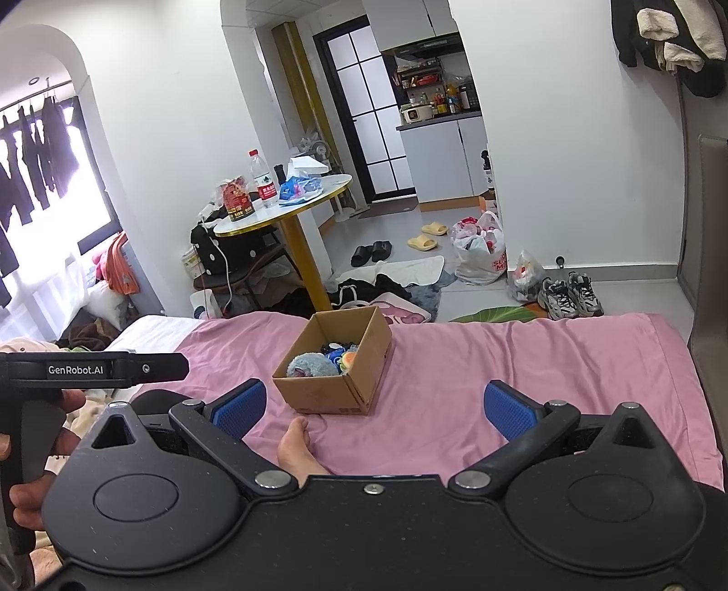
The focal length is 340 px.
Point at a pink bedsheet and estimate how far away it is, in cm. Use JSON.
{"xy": [428, 423], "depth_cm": 48.6}
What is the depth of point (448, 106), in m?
2.40
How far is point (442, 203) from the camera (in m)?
2.65
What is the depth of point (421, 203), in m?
2.74
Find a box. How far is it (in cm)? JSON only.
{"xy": [350, 393], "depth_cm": 50.8}
